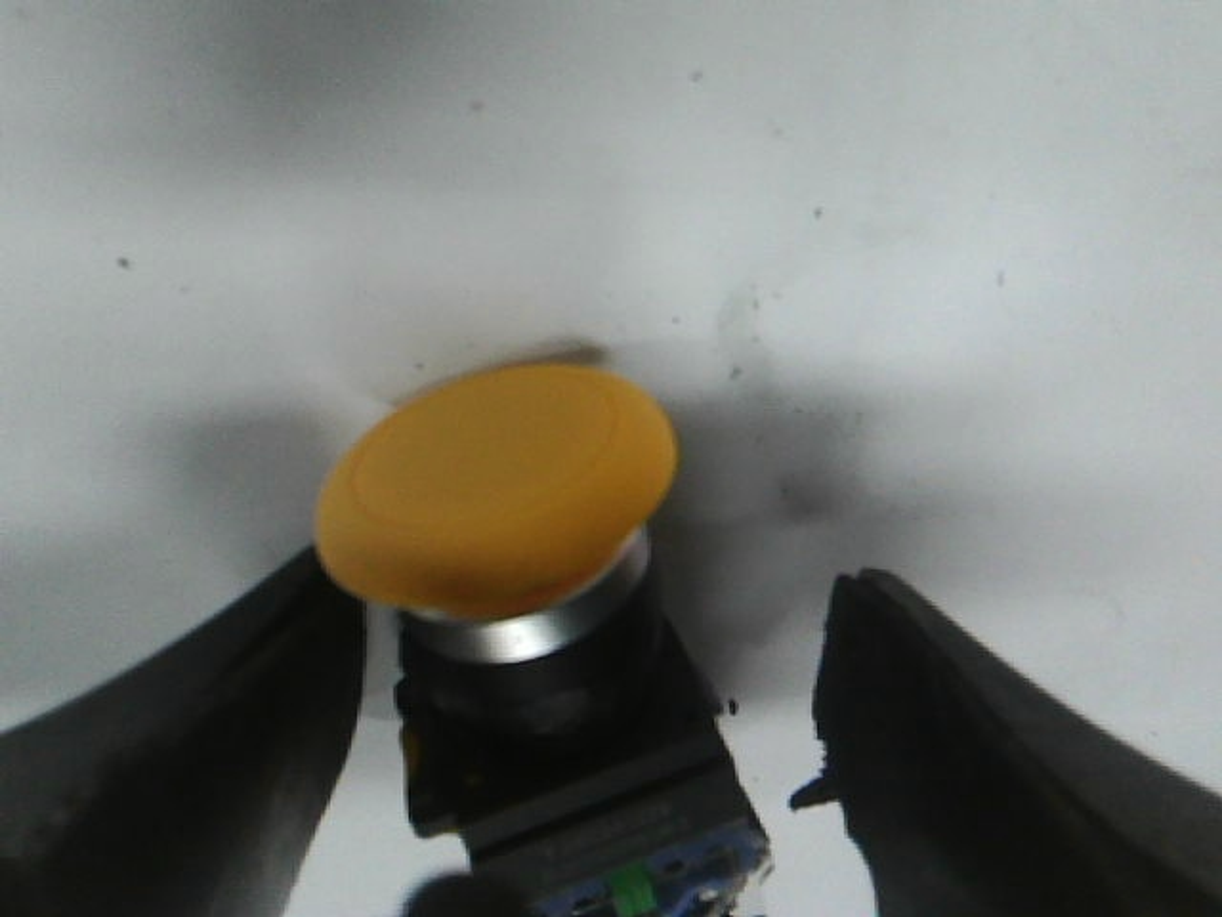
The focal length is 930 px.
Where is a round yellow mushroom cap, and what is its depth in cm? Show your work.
Location: (493, 495)
Endpoints: (317, 548), (674, 441)
Apparent size = sqrt((674 - 317)**2 + (548 - 441)**2) = 373 px
True size ~ 3.9 cm
Distance = focal length * true size / apparent size = 930 * 3.9 / 373 = 9.7 cm
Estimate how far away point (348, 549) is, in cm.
9.2
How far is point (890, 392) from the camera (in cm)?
13.1
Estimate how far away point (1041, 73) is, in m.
0.12
